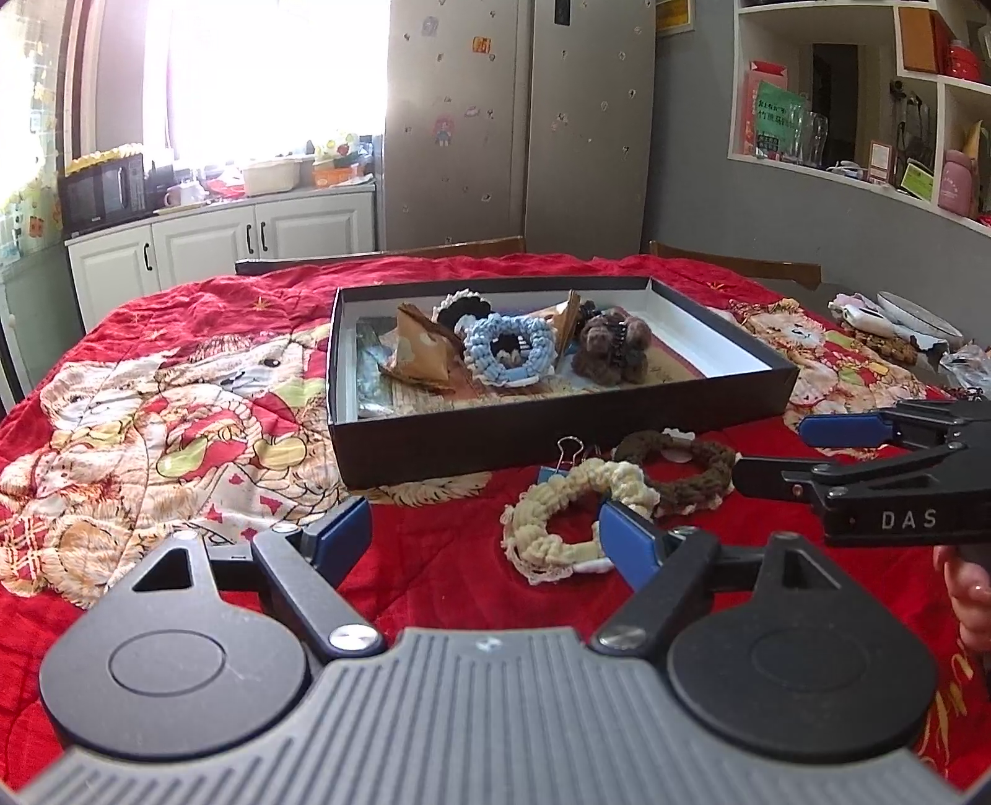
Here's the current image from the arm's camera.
What's the actual width across the blue scrunchie at (538,334) (inches)?
Answer:
I'd estimate 2.4 inches.
between the blue scrunchie at (538,334) and the cream knitted scrunchie at (534,552) which is further from camera
Answer:
The blue scrunchie, it's more distant.
How far from the black shallow box at (748,381) is the blue scrunchie at (538,334) (inches)?
Answer:
Around 5.8 inches.
